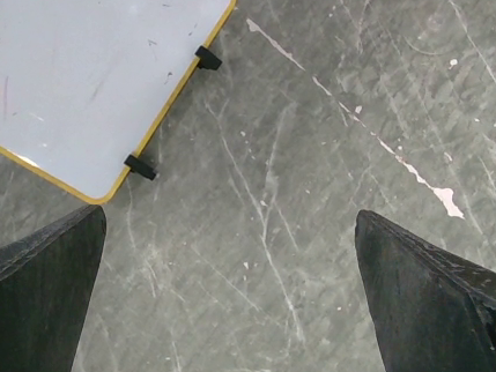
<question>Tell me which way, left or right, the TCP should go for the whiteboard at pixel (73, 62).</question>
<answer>left</answer>
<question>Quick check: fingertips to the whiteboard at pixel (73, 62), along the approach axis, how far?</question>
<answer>12.0 in</answer>
